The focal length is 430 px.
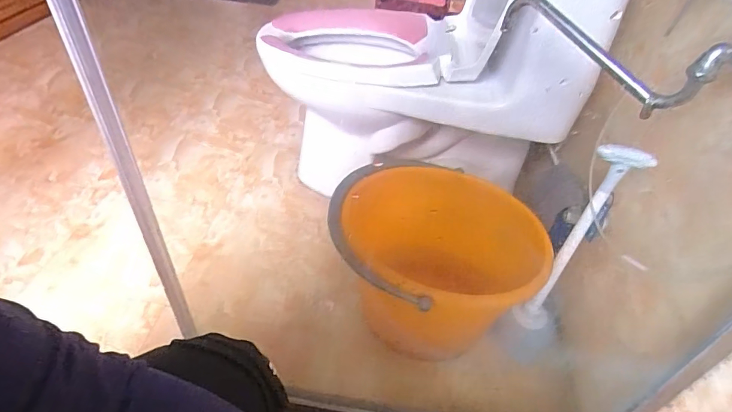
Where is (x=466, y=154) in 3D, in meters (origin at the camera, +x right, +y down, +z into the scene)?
(0.262, -0.134, 1.128)

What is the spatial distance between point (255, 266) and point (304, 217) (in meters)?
0.18

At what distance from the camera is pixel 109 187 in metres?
1.11

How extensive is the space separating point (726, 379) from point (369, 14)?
1.00 metres

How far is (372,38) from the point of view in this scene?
107.0 centimetres

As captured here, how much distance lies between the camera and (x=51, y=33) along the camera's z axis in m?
1.61

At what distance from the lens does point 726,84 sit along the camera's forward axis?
53.8cm

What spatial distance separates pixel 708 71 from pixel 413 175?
460 millimetres

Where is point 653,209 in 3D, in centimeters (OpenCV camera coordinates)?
(43.7, 0.6, 65.6)

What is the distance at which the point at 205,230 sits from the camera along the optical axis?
1.03m

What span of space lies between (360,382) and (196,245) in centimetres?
48.3

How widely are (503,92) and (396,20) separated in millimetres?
368

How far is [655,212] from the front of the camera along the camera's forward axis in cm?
65.1

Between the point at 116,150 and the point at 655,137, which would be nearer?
the point at 116,150

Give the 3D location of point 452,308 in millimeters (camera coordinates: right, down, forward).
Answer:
(124, 147, 619)

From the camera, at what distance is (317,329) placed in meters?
0.87

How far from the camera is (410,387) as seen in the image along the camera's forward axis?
829 millimetres

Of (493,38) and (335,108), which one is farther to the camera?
(335,108)

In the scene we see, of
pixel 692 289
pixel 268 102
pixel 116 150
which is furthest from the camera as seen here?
pixel 268 102

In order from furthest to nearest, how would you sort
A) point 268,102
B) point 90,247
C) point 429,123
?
point 268,102
point 90,247
point 429,123

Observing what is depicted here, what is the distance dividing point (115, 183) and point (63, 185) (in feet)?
0.43

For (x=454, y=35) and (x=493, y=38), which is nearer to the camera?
(x=493, y=38)

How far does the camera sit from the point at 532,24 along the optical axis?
29.22 inches
